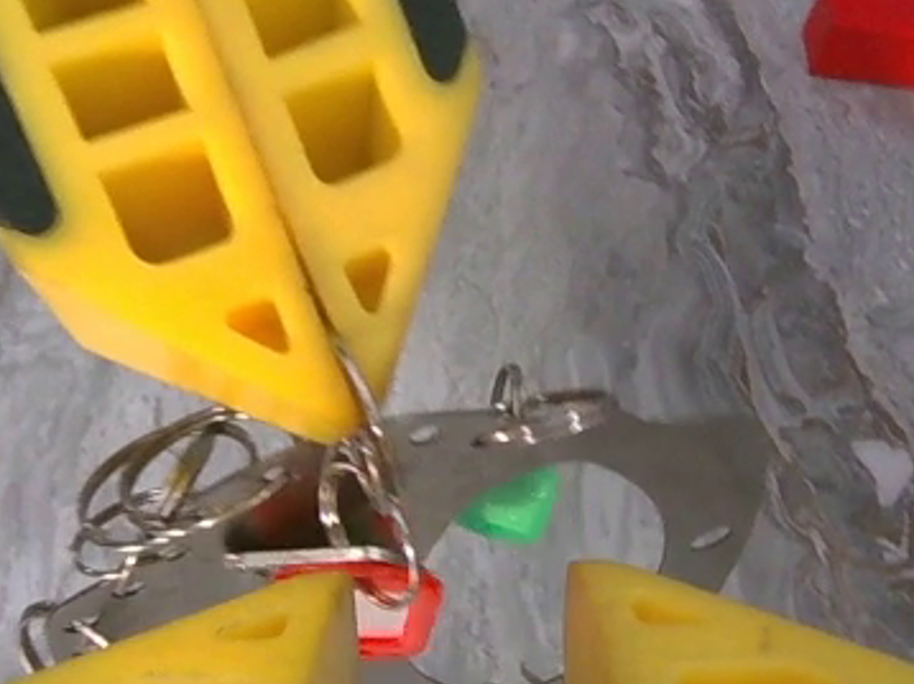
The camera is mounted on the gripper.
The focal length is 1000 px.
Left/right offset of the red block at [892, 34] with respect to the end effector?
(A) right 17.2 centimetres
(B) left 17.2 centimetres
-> (A)
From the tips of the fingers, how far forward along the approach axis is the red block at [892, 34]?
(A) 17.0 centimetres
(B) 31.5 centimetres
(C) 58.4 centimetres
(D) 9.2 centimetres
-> (B)
